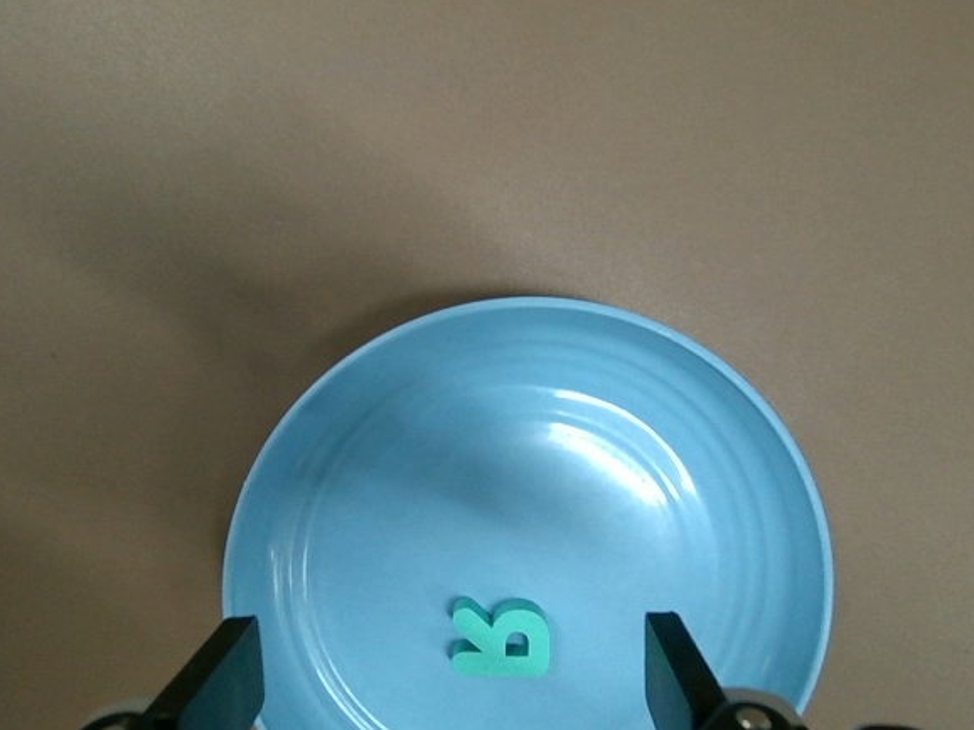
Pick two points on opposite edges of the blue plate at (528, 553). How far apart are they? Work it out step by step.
Actual span ≈ 19.1 cm
Edges: (228, 542), (829, 542)
Span in pixels = 829 − 228 = 601 px
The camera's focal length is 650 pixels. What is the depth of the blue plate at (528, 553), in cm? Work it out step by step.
Depth = focal length × actual span ÷ span in pixels = 650 × 19.1 ÷ 601 = 20.7 cm
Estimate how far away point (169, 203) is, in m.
0.21
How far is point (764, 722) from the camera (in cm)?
10.2
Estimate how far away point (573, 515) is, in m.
0.23
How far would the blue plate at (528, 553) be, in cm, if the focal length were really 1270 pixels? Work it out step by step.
Depth = focal length × actual span ÷ span in pixels = 1270 × 19.1 ÷ 601 = 40.4 cm
